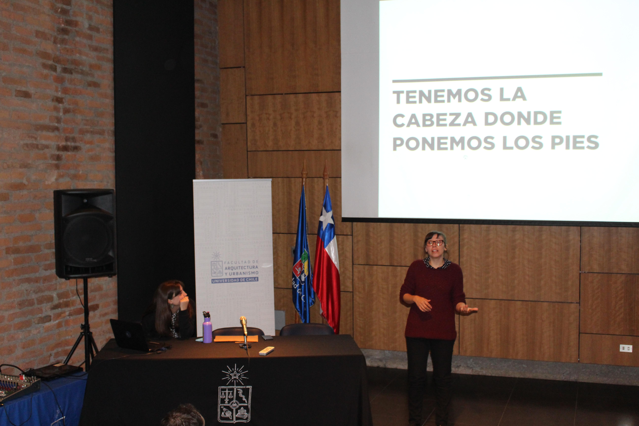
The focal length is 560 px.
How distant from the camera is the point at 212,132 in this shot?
245 inches

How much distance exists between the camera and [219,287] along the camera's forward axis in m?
5.25

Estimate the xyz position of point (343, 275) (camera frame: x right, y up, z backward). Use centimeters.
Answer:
(25, -66, -584)

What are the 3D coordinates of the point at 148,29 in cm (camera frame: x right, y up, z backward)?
(-160, 173, -527)

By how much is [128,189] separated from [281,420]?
102 inches

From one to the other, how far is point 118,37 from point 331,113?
213cm

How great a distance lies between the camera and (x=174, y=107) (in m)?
5.62

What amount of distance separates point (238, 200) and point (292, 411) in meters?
2.32

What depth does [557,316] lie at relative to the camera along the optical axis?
5211mm

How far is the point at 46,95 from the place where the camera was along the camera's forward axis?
14.1 feet

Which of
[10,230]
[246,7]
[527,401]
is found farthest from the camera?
[246,7]

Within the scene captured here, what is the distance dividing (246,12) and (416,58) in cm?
195

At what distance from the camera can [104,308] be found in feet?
15.9

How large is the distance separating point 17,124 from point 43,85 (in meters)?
0.39

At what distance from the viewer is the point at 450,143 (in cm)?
525

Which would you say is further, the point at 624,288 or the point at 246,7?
the point at 246,7

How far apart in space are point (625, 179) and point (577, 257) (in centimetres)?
80

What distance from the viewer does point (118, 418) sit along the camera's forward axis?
348 cm

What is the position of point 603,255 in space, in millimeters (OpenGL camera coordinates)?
(2569, -384, -5066)

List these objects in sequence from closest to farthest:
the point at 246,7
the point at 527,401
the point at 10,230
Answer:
1. the point at 10,230
2. the point at 527,401
3. the point at 246,7

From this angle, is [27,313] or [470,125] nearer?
[27,313]

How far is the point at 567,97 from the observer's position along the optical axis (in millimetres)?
4949

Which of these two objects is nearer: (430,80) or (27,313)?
(27,313)
